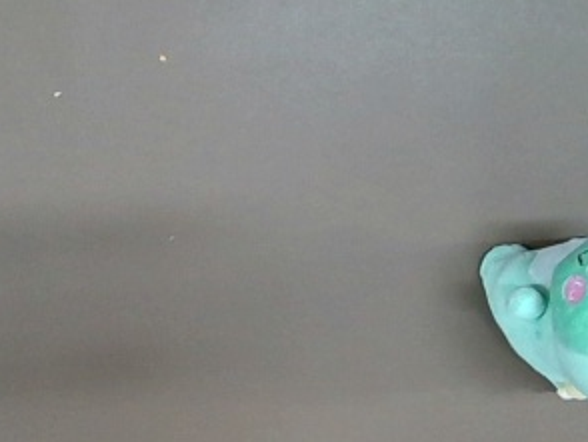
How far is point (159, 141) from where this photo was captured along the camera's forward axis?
591 millimetres

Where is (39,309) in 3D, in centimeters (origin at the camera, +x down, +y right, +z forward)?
(7.0, -20.5, 60.2)

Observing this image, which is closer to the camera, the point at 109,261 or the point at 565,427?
the point at 109,261

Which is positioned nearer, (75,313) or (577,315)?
(577,315)

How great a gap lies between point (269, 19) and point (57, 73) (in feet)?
0.53

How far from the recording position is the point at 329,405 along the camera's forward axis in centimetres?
63.1

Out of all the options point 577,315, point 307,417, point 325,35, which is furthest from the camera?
point 307,417

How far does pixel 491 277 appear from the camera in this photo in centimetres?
59.9

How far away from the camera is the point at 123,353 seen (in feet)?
2.01

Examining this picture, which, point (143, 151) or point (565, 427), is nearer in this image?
point (143, 151)

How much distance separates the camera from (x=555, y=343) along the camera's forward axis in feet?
1.67

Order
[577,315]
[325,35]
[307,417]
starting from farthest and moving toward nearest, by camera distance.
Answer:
[307,417]
[325,35]
[577,315]

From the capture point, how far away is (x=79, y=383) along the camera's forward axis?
61.3cm

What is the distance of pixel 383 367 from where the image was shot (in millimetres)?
630

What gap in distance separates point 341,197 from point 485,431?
23.1 cm

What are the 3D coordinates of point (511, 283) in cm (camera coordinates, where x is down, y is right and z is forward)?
(4.5, 15.2, 56.3)

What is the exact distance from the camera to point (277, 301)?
2.019 feet

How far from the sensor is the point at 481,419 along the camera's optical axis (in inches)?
25.33

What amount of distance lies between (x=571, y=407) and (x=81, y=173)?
17.27 inches

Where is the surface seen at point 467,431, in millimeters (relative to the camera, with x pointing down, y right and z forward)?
(175, 143, 644)

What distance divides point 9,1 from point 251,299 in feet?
0.94

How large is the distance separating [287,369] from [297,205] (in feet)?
0.44
